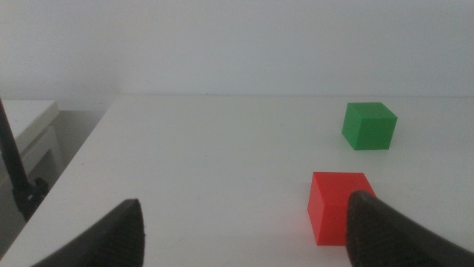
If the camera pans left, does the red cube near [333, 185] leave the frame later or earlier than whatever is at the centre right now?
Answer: Earlier
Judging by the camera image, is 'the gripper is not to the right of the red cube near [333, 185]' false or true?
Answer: True
